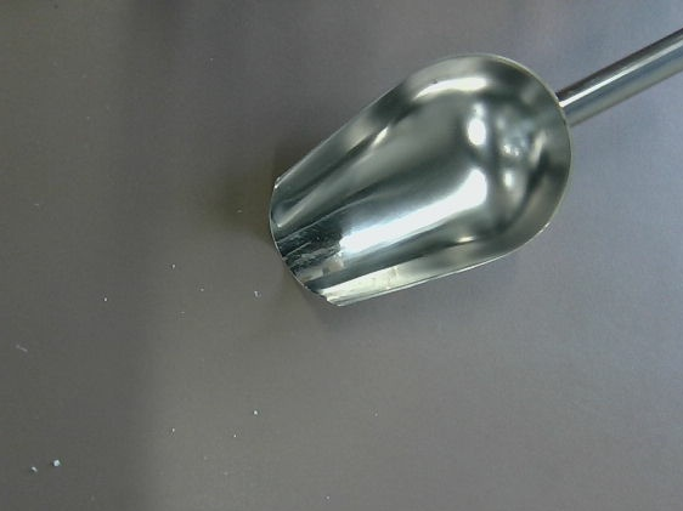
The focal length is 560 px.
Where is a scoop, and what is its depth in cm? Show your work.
Position in the image: (432, 176)
Edge pixels: (440, 62), (551, 215)
Apparent span = sqrt((551 - 440)**2 + (215 - 62)**2) = 189 px
True span ~ 8.9 cm
Depth = focal length * true span / apparent span = 560 * 8.9 / 189 = 26.4 cm
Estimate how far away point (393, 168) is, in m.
0.271
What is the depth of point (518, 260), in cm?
31.1
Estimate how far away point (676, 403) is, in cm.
32.8
